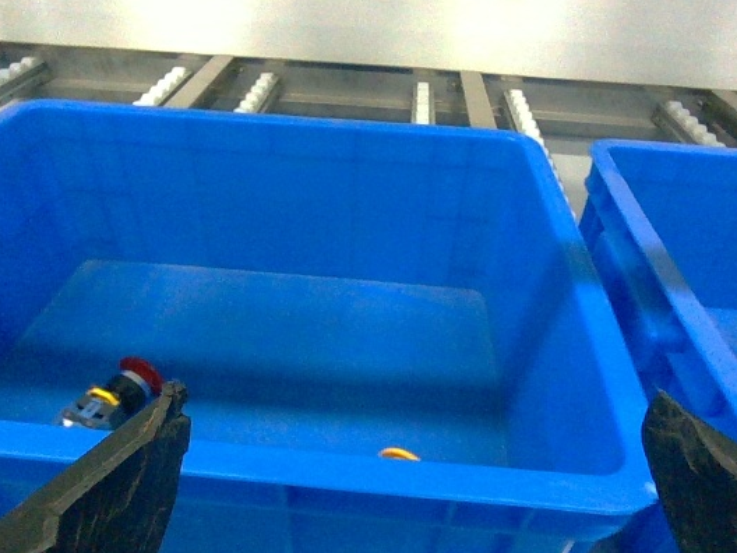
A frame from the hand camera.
<question>So how far away from us is point (275,62) in this picture in cm? Answer in JSON.</question>
<answer>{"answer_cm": 102.7}</answer>
<question>How far does the red button located at (119,390) lie from the point of view of this shot in cm? Answer in JSON.</question>
<answer>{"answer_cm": 39.3}</answer>
<question>From where this photo was taken, how far away is point (244,52) in cm? Answer in JSON.</question>
<answer>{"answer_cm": 102.5}</answer>
<question>Tell me which of point (316,87) and point (106,380) is more distant from the lens. Answer in JSON.</question>
<answer>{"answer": "point (316,87)"}</answer>
